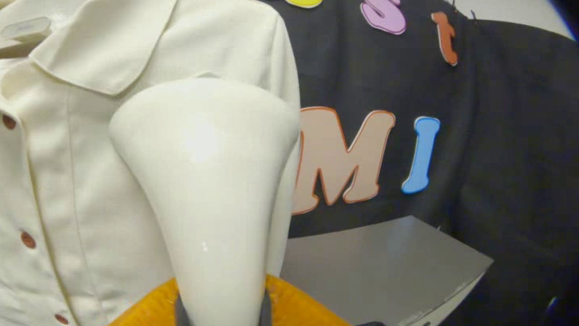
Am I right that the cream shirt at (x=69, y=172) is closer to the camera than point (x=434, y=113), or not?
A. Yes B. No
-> A
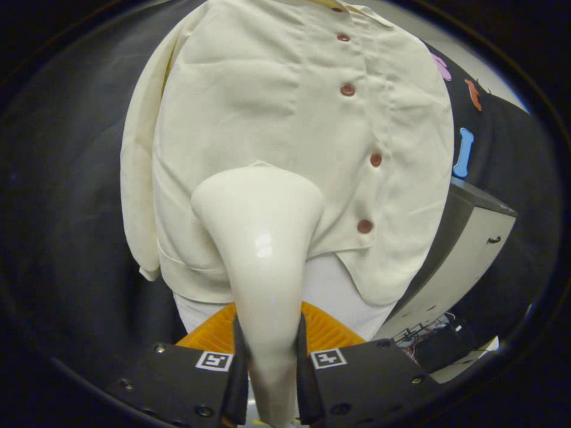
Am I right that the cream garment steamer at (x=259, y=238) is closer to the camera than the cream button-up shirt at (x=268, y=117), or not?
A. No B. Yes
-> B
